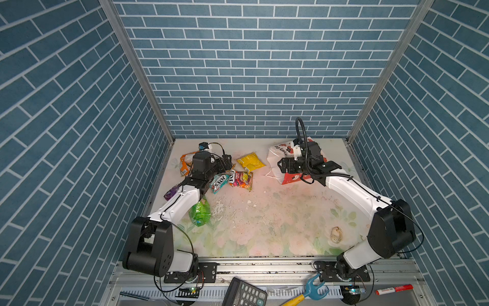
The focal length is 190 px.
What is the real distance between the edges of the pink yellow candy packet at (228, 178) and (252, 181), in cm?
12.7
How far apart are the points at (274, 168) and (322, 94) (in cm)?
49.1
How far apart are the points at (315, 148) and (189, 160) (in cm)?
71.5
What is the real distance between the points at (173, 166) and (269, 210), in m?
0.619
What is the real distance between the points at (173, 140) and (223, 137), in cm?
34.5
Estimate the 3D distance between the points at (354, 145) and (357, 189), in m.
0.848
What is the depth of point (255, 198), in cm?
97.7
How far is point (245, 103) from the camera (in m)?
1.077
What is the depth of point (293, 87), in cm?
99.8
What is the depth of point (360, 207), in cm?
51.2
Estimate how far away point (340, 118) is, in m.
1.160
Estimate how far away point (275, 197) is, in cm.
97.6
